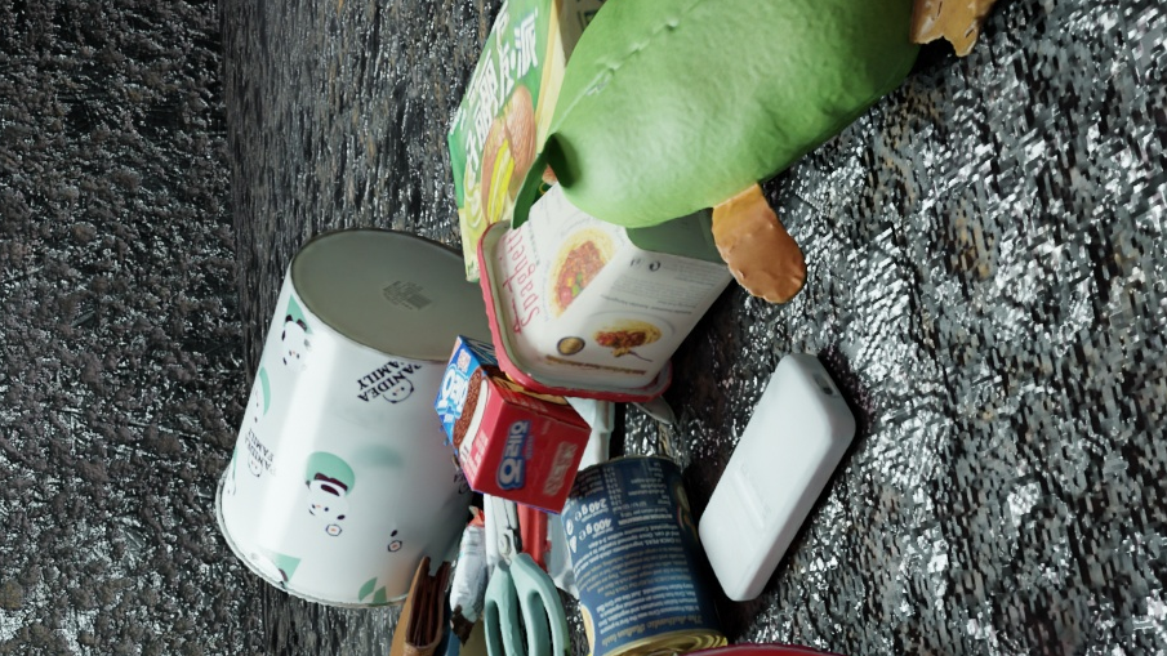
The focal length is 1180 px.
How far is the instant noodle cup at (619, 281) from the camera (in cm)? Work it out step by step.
Edges: (480, 279), (732, 279)
True size ≈ 14.0 cm
Size in the image = 732 - 480 = 252 px
Depth = focal length * true size / size in the image = 1180 * 14.0 / 252 = 65.6 cm
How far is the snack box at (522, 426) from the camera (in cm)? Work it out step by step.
Edges: (435, 401), (583, 455)
True size ≈ 9.8 cm
Size in the image = sqrt((583 - 435)^2 + (455 - 401)^2) = 158 px
Depth = focal length * true size / size in the image = 1180 * 9.8 / 158 = 73.2 cm
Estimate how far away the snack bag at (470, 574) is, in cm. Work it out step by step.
Edges: (481, 508), (459, 639)
True size ≈ 10.1 cm
Size in the image = sqrt((481 - 459)^2 + (639 - 508)^2) = 133 px
Depth = focal length * true size / size in the image = 1180 * 10.1 / 133 = 89.6 cm
